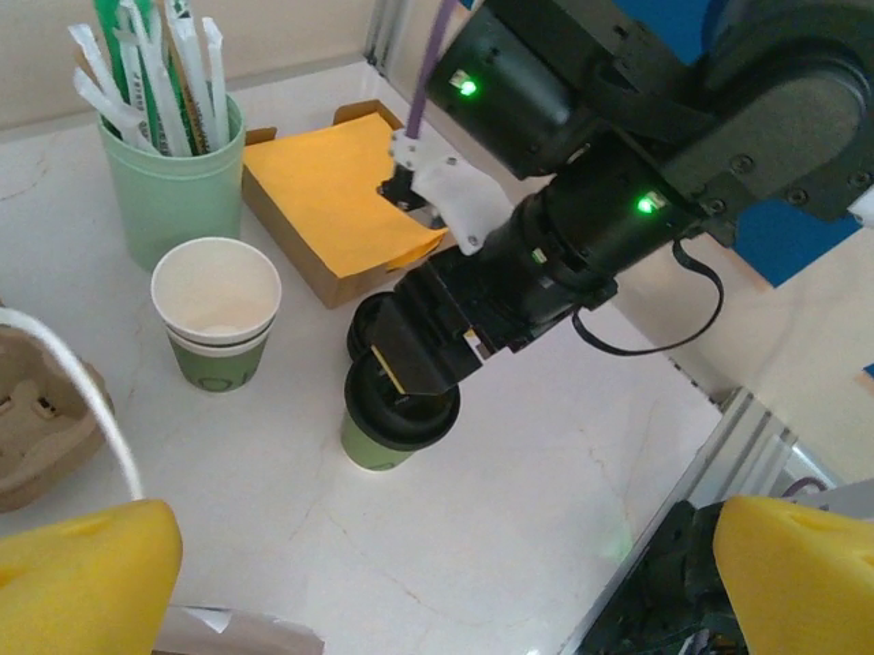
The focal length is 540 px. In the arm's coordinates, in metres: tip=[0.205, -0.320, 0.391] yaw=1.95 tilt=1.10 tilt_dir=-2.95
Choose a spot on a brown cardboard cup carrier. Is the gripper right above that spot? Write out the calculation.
Brown cardboard cup carrier: at (36, 410)
Spot straight below the gripper: below the picture
Offset right in the picture ≈ -0.194 m
Offset up in the picture ≈ 0.147 m
Picture right, in the arm's axes = (cos(yaw), sin(yaw)) = (cos(1.95), sin(1.95)) = (-0.370, 0.929)
Picture up, in the arm's axes = (-sin(yaw), cos(yaw)) = (-0.929, -0.370)
Move = offset right × picture right + offset up × picture up = -0.194 × (-0.370, 0.929) + 0.147 × (-0.929, -0.370) = (-0.065, -0.235) m
New position = tip + move = (0.205, -0.320) + (-0.065, -0.235) = (0.140, -0.555) m
Length of the move = √((-0.065)² + (-0.235)²) = 0.244 m
Lined up (within 0.02 m)? 0.244 ≥ 0.02, so no
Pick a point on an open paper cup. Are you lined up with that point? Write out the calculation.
Open paper cup: at (215, 311)
Spot straight below the gripper: below the picture
Offset right in the picture ≈ -0.096 m
Offset up in the picture ≈ 0.254 m
Picture right, in the arm's axes = (cos(yaw), sin(yaw)) = (cos(1.95), sin(1.95)) = (-0.370, 0.929)
Picture up, in the arm's axes = (-sin(yaw), cos(yaw)) = (-0.929, -0.370)
Move = offset right × picture right + offset up × picture up = -0.096 × (-0.370, 0.929) + 0.254 × (-0.929, -0.370) = (-0.200, -0.183) m
New position = tip + move = (0.205, -0.320) + (-0.200, -0.183) = (0.005, -0.503) m
Length of the move = √((-0.200)² + (-0.183)²) = 0.271 m
Lined up (within 0.02 m)? 0.271 ≥ 0.02, so no
